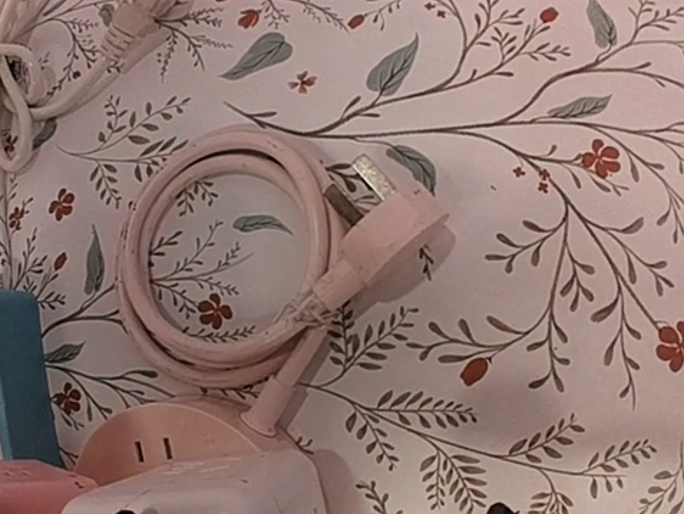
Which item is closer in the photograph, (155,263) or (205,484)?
(205,484)

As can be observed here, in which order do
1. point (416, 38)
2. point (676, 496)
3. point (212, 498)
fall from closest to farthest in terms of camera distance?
1. point (212, 498)
2. point (676, 496)
3. point (416, 38)

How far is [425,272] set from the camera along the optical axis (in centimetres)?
17.5

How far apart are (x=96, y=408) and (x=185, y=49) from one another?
17.5cm

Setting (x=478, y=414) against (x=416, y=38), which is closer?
(x=478, y=414)

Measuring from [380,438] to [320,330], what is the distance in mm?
45

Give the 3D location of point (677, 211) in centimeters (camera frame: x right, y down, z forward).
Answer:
(13.0, -1.9, 15.9)

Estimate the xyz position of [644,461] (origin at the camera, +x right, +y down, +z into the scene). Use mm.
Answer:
(113, 72, 146)

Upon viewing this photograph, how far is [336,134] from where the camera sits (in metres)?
0.191

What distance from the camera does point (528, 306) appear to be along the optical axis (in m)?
0.165

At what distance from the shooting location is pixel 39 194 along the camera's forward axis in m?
0.221

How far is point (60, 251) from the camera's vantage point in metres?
0.211

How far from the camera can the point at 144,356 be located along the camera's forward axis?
0.192m

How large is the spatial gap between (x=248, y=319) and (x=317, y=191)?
55 mm

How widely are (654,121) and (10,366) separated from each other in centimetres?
29.5

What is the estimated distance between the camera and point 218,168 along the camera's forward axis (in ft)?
0.640

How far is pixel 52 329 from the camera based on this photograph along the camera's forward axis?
8.06 inches

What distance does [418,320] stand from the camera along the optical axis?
0.172 metres

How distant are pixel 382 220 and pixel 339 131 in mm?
52

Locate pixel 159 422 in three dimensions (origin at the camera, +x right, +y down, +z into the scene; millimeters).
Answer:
(-64, 58, 157)

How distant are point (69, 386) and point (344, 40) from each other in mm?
200

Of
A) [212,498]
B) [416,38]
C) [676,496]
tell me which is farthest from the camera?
[416,38]
